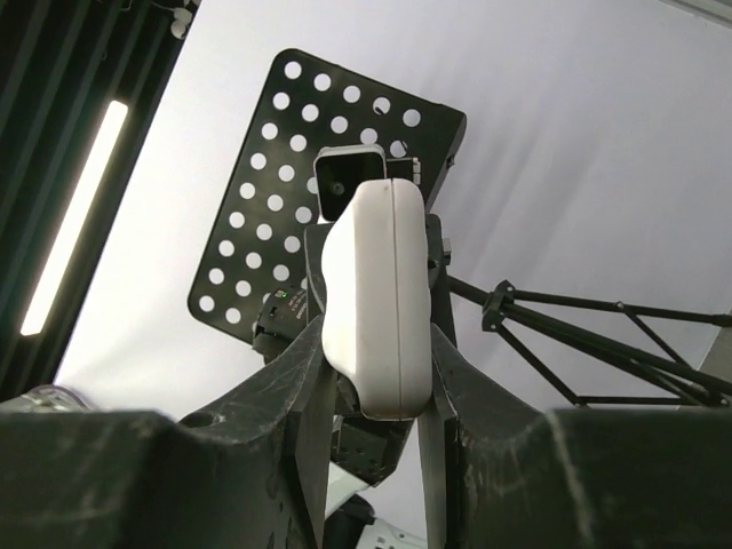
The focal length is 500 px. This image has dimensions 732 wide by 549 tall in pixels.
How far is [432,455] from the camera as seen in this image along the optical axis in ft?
0.336

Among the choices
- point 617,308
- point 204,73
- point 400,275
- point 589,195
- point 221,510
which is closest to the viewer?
point 221,510

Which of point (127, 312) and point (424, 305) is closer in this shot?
point (424, 305)

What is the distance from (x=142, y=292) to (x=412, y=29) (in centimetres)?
62.2

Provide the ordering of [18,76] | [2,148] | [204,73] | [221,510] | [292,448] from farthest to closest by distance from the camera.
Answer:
[2,148] → [18,76] → [204,73] → [292,448] → [221,510]

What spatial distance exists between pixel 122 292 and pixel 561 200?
2.435 feet

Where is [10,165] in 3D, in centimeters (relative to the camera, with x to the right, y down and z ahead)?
(-135.3, -41.7, 193.1)

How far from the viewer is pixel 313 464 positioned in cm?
10.4

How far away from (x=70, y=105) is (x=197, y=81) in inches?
62.41

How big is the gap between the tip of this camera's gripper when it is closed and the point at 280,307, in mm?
217

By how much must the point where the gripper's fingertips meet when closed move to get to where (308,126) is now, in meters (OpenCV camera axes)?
(-0.078, -0.211, 0.502)

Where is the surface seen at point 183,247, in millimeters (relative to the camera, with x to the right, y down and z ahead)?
(-306, -45, 846)

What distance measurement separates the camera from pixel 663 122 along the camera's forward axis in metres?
0.712

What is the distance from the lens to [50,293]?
7.468 feet

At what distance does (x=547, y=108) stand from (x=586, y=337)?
1.257 ft

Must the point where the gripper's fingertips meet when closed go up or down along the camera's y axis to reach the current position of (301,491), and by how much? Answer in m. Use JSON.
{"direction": "down", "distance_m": 0.020}

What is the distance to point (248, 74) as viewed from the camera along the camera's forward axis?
81.3cm

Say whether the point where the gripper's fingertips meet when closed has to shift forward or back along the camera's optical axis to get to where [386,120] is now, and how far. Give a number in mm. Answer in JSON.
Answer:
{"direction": "forward", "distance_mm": 483}

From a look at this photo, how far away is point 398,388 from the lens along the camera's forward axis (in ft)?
0.335

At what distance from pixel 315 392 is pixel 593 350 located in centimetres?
51.4

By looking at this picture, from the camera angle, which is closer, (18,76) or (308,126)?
(308,126)

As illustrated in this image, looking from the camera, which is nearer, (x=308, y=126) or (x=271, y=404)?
(x=271, y=404)

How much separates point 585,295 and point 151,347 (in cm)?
72.2

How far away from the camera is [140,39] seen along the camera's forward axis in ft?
7.247

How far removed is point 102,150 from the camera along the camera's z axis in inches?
87.13

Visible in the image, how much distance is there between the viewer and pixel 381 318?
4.15 inches

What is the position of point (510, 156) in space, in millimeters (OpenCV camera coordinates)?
(224, -183, 754)
